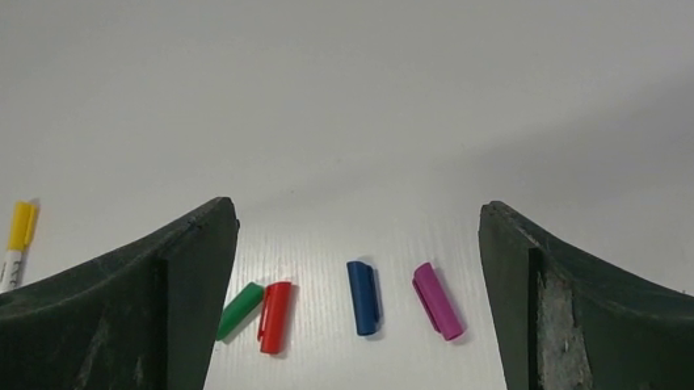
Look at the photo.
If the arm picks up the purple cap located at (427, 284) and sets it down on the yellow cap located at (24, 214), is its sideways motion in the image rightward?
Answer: no
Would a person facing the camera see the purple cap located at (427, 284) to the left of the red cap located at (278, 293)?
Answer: yes
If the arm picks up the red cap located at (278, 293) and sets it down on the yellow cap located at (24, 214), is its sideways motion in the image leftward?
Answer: yes
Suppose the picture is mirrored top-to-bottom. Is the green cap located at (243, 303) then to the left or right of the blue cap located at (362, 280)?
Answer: left
